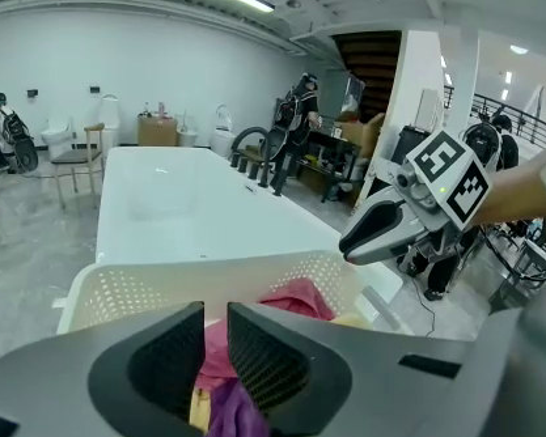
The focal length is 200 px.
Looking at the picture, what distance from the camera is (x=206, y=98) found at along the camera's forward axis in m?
3.532

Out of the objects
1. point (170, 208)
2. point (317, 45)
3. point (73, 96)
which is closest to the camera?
point (170, 208)

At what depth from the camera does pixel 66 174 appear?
5.188 feet

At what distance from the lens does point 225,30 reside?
3.000 m

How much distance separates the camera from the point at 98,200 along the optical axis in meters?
1.394

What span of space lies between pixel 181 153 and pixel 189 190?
0.291 meters

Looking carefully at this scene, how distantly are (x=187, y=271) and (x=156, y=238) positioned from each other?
1.057m

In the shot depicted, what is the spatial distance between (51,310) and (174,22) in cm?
458.7

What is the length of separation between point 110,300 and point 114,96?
13.322 feet

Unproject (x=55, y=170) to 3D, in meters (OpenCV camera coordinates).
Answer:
(-1.715, -0.370, 0.956)

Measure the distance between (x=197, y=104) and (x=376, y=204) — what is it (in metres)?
4.308

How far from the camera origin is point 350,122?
9.893 ft

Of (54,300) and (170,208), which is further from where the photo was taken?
(170,208)

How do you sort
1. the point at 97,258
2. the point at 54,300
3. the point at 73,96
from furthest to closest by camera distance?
the point at 73,96, the point at 54,300, the point at 97,258

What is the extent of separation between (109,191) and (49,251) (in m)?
0.935

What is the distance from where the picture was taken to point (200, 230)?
1278 mm

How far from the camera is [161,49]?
2501mm

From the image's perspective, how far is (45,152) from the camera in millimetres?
1920

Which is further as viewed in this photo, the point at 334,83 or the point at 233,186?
the point at 334,83

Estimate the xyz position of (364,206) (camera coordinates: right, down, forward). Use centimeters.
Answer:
(12.7, -1.6, 27.4)

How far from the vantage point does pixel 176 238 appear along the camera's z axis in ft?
3.802

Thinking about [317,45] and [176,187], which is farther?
[317,45]

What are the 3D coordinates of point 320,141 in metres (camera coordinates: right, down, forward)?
(0.712, -1.092, 2.795)
